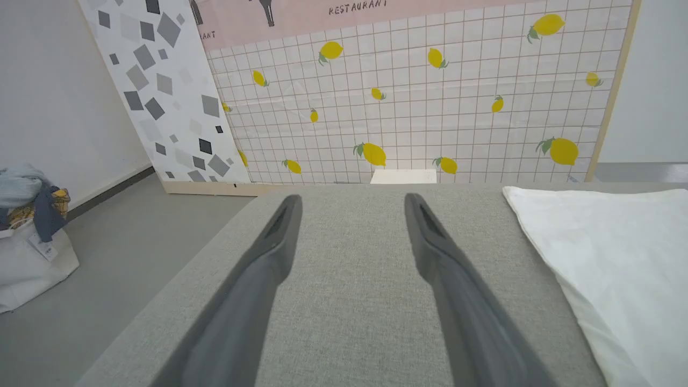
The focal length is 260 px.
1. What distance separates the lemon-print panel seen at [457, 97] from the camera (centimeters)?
80.8
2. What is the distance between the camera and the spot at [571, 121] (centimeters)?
75.3
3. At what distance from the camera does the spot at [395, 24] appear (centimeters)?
75.3
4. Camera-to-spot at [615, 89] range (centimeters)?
68.3
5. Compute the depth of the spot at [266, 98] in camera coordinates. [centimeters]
97.7
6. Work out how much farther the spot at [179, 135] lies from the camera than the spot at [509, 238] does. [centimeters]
89.2
